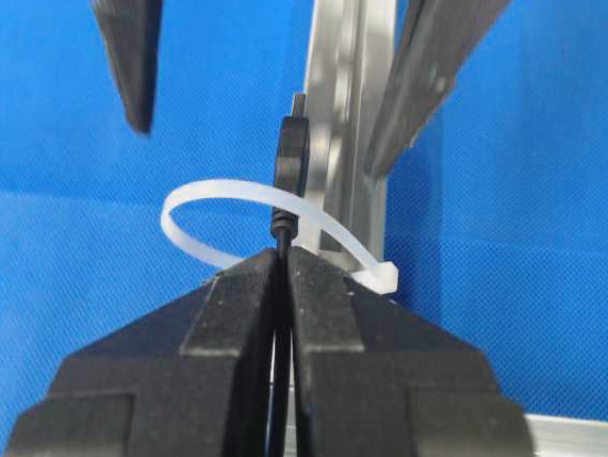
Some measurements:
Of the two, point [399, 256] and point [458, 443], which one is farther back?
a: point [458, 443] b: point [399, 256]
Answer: b
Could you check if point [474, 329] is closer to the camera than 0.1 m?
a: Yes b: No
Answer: b
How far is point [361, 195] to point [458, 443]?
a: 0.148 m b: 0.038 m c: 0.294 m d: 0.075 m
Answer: a
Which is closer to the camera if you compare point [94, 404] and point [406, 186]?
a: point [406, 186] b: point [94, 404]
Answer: b
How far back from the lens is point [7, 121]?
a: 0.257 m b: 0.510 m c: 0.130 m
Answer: a
